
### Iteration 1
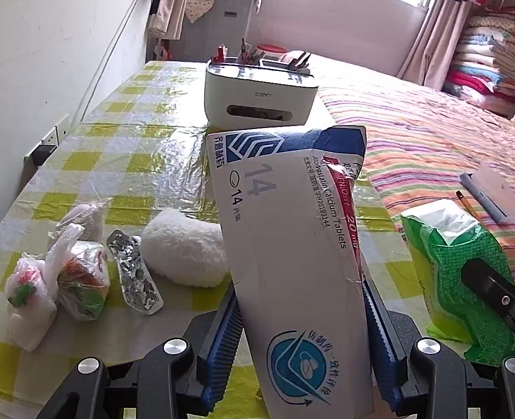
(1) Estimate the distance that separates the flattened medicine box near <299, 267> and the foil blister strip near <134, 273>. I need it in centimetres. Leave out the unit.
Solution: 22.1
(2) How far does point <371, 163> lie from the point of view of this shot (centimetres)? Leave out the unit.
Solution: 58.2
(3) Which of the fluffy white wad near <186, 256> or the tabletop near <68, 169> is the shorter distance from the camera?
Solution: fluffy white wad
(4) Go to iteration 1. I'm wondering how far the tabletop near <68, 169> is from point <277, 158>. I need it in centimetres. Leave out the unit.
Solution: 42.5
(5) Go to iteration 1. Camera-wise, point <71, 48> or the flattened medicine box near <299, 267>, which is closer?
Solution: flattened medicine box near <299, 267>

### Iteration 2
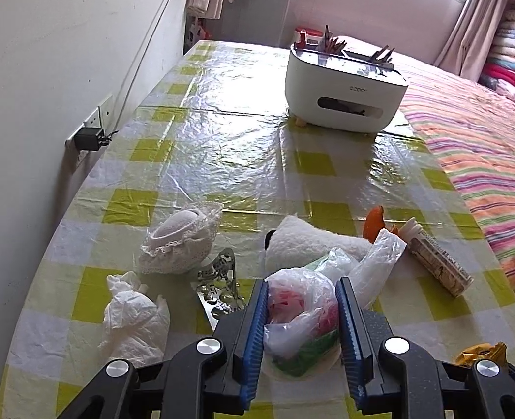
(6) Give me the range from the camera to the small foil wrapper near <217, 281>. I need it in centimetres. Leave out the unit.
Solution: 25.5
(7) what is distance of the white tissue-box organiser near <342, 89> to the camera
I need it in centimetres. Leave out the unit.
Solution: 43.1
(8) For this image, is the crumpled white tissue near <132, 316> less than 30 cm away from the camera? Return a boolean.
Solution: True
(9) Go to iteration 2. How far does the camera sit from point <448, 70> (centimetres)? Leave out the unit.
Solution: 225.9
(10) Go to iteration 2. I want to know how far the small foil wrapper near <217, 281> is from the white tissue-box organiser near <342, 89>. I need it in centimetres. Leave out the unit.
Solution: 34.5
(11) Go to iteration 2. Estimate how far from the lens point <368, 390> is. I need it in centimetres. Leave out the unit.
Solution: 6.2
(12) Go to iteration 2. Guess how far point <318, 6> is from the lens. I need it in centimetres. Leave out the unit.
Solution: 214.4
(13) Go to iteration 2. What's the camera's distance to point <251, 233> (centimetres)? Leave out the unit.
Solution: 31.3
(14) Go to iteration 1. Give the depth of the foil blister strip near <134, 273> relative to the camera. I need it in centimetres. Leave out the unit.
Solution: 27.0
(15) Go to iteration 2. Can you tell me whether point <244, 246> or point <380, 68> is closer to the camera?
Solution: point <244, 246>
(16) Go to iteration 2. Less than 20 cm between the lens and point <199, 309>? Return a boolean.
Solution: False
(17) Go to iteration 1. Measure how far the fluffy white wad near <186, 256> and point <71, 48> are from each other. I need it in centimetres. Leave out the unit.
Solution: 85.5
